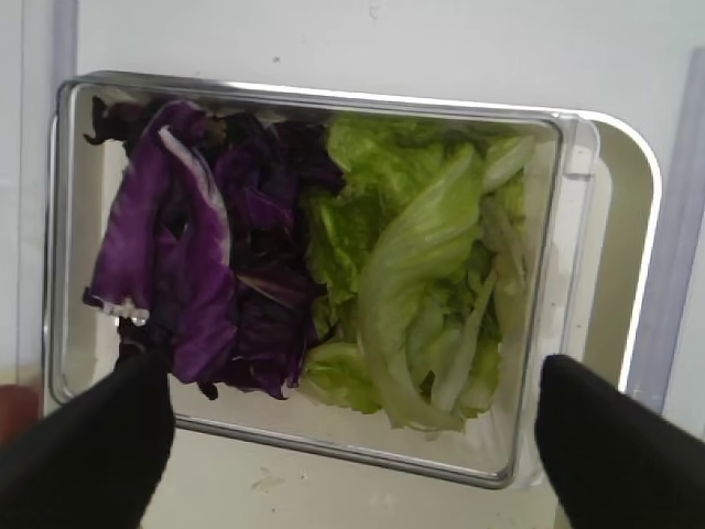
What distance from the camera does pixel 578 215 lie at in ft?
0.60

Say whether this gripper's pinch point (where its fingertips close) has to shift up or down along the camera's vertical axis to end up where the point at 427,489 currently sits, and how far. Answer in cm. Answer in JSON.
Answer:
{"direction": "down", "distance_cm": 8.0}

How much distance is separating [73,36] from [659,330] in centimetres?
29.5

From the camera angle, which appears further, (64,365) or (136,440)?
(64,365)

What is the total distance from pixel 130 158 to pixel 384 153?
106 mm

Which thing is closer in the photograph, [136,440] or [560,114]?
[136,440]

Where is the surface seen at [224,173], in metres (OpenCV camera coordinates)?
(-0.054, -0.030, 0.220)

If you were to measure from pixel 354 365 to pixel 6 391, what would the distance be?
168 mm

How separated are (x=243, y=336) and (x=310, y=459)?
77 millimetres

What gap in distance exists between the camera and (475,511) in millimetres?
251

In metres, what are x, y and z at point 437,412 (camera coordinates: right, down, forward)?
(0.032, 0.064, 0.209)

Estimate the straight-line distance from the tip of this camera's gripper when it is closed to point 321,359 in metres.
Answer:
0.11

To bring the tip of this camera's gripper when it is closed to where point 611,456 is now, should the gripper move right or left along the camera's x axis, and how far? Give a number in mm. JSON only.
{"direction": "right", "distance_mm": 42}

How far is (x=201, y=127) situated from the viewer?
219 mm

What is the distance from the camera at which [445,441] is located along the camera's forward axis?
0.25 metres

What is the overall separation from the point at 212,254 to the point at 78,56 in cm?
12.5

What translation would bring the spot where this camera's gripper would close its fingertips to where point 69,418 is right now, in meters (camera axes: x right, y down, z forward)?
(-0.046, -0.005, -0.031)

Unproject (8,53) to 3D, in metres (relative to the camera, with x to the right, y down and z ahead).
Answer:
(-0.168, -0.094, 0.263)

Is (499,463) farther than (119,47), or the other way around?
(119,47)

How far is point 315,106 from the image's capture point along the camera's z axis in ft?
0.66

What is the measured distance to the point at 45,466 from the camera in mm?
75

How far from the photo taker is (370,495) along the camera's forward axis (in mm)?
259

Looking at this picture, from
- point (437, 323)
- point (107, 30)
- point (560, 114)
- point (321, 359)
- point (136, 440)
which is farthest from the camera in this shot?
point (107, 30)

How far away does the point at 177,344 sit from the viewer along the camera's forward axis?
22.9 cm

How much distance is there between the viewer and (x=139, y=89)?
0.21 m

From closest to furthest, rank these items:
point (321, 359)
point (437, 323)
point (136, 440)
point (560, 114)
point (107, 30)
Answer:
point (136, 440)
point (560, 114)
point (437, 323)
point (321, 359)
point (107, 30)

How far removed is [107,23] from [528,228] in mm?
211
